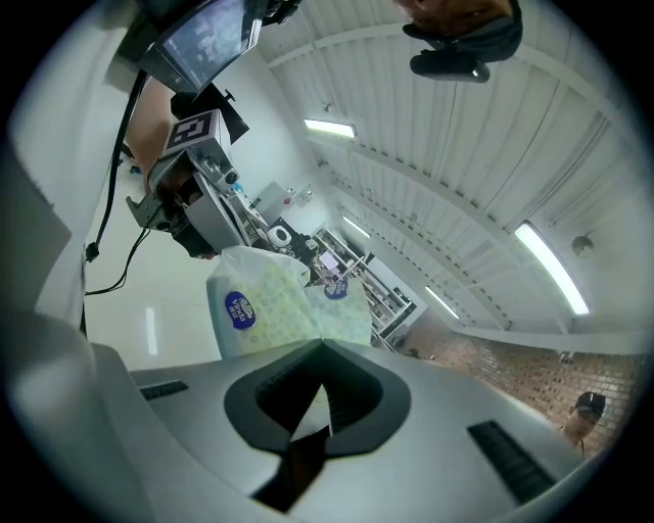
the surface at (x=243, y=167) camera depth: 2.6 m.
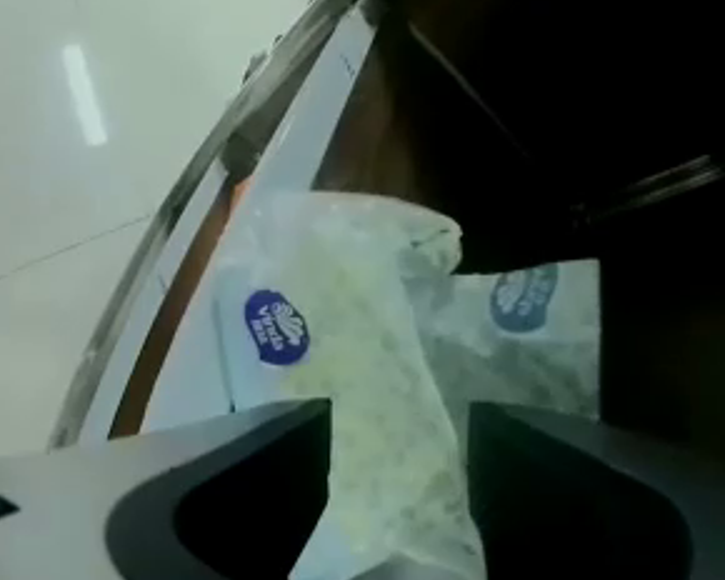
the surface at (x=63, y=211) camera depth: 0.8 m.
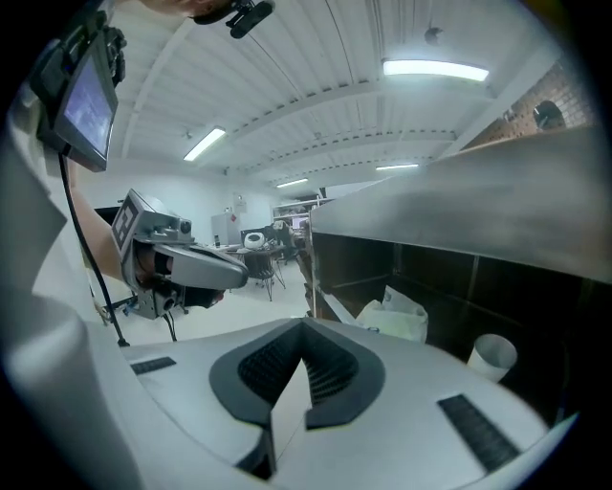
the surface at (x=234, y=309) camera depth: 1.8 m.
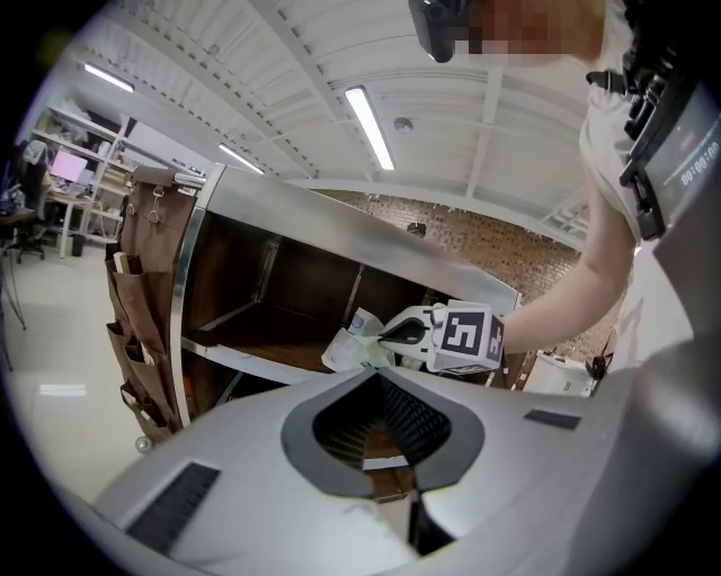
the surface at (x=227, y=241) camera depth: 0.3 m.
